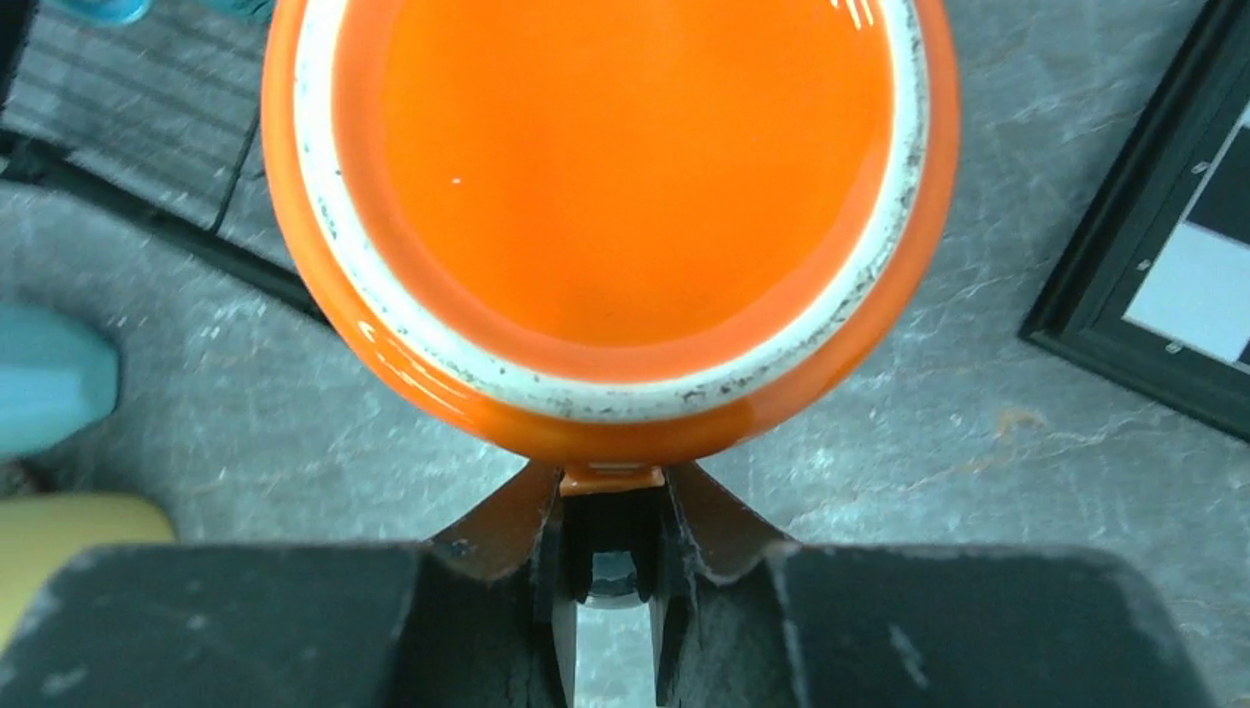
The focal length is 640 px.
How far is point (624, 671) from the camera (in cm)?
6.2
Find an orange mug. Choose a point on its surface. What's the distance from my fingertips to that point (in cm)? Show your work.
Where the fingertips would meet: pixel (614, 428), depth ≈ 15.0 cm
Orange mug: pixel (613, 192), depth ≈ 9.4 cm
Ahead = object depth - fingertip depth = 9.4 - 15.0 = -5.6 cm
Right of the fingertips ≈ 0.0 cm
Down from the fingertips ≈ -4.1 cm
Straight-line distance = sqrt(ahead^2 + right^2 + down^2) = sqrt((-5.6)^2 + 0.0^2 + (-4.1)^2) = 6.9 cm
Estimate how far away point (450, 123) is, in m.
0.092
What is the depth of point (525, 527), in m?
0.082
